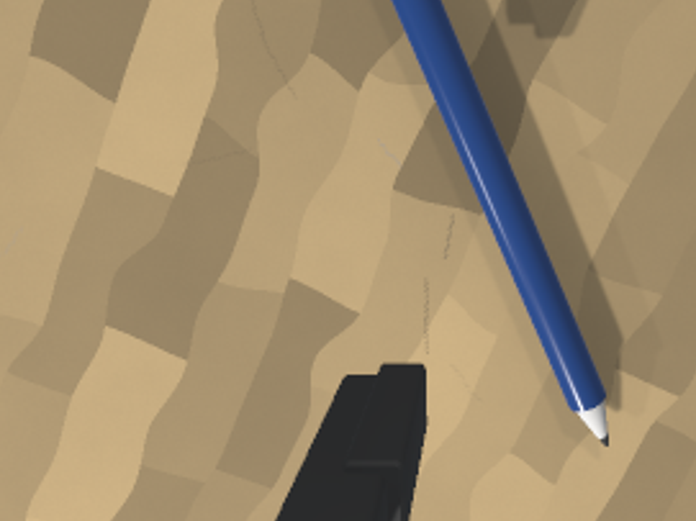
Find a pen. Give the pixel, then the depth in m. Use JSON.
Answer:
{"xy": [473, 132], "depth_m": 0.136}

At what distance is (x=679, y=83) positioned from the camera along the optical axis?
13.3 cm

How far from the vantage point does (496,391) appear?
16.1 centimetres

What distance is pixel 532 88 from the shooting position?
0.458 feet

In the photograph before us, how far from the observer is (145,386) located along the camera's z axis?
0.577 ft

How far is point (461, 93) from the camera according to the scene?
0.440 feet

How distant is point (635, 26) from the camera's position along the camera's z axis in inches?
5.19

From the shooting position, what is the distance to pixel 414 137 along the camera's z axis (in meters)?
0.148

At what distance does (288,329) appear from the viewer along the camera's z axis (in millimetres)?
166
